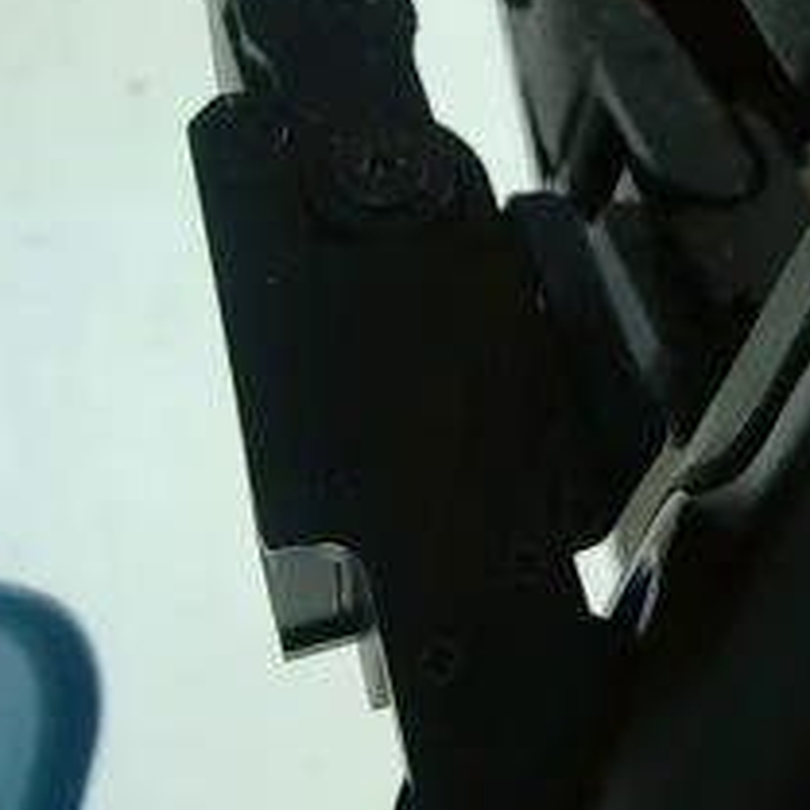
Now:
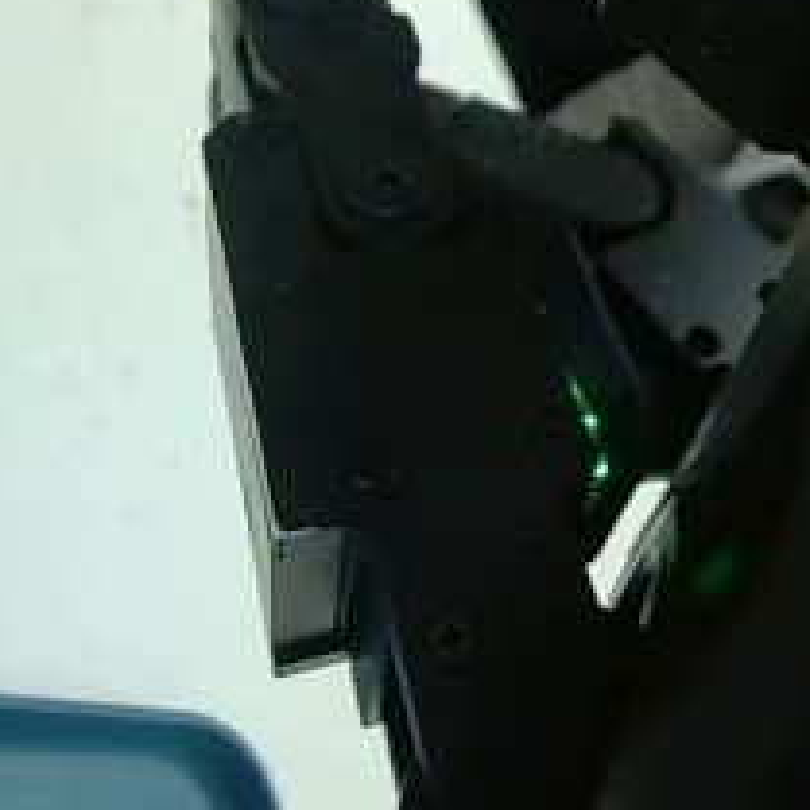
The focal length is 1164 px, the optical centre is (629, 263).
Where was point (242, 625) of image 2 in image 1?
[106, 509]
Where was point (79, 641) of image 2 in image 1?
out of view
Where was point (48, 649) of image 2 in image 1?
out of view
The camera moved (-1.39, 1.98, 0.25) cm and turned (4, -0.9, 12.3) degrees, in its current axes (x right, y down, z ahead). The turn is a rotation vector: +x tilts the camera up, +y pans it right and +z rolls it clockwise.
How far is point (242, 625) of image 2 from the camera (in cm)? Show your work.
Same point in image 1: (106, 509)
Lens distortion: small
Without the rotation = (106, 509) rotated by (-4, 0.9, -12.3) degrees = (191, 699)
Disparity in y = 699 - 625 = 74 px
Pixels from centre = 699 - 263 = 436 px
Depth = (focal length * move down - pixels from centre * move ahead) / disparity = (1164 * 1.98 - 436 * 0.25) / 74 = (2304.72 - 109) / 74 = 2195.72 / 74 = 29.7 cm
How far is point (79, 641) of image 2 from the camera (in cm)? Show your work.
Same point in image 1: out of view, so can't triangulate
Depth by eye ≈ 25.5 cm
